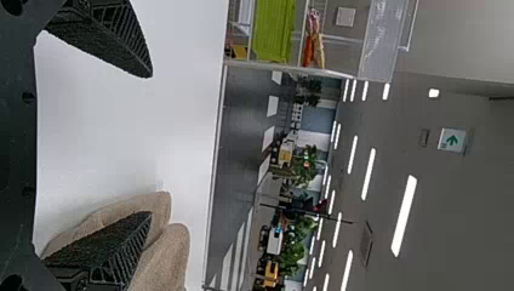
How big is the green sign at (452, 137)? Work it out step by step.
Real span ≈ 22.8 cm
Endpoints: (450, 150), (454, 129)
Apparent span = sqrt((454 - 450)^2 + (150 - 129)^2) = 21 px
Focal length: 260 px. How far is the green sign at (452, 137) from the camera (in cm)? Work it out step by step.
Depth = focal length * real span / apparent span = 260 * 22.8 / 21 = 282.3 cm
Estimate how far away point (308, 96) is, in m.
13.040
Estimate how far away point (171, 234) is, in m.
0.384
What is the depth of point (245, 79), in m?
4.094
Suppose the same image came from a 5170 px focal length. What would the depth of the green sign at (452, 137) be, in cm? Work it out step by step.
Depth = focal length * real span / apparent span = 5170 * 22.8 / 21 = 5613.1 cm
